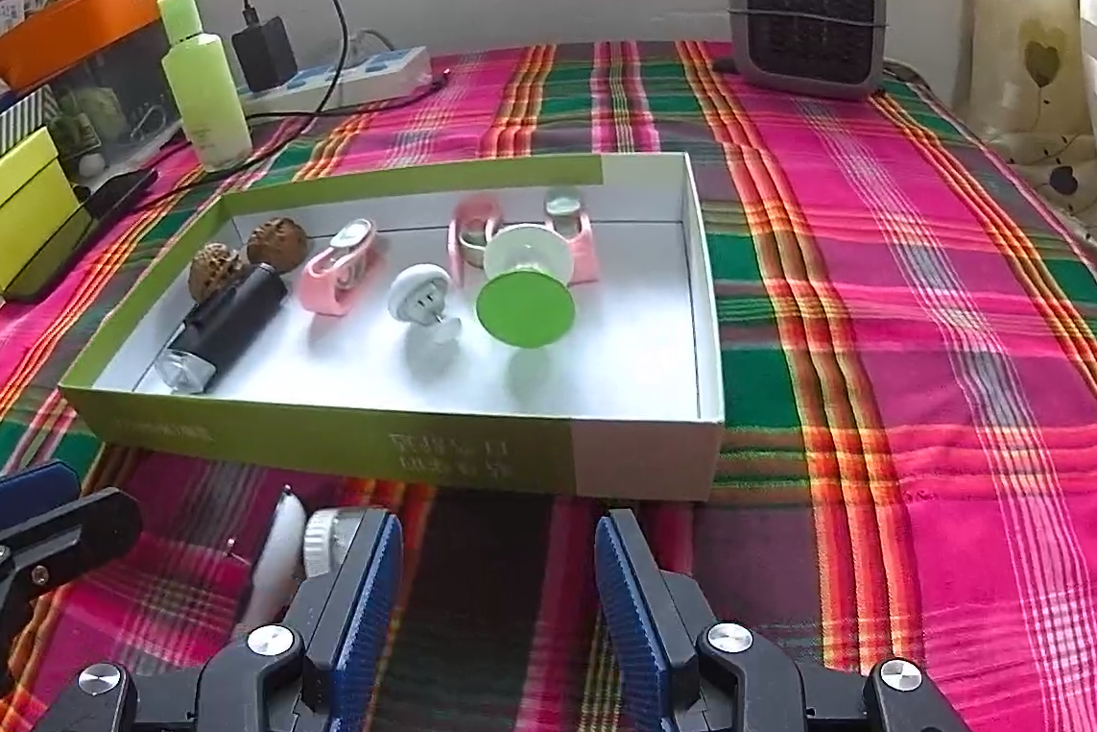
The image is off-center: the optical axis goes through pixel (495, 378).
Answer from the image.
Question: pos of the power strip relative to cam, x right, y down, z forward, in mm
Answer: -83, -254, 443

Question: Could you estimate the x, y, z coordinates of the green disc relative to the camera? I'd like them in mm, and the axes are x right, y down, z forward.
Answer: 11, -24, 199

Question: With axes x right, y down, z forward, give the vector in mm that goes from the camera to the green bottle.
Answer: -226, -238, 363

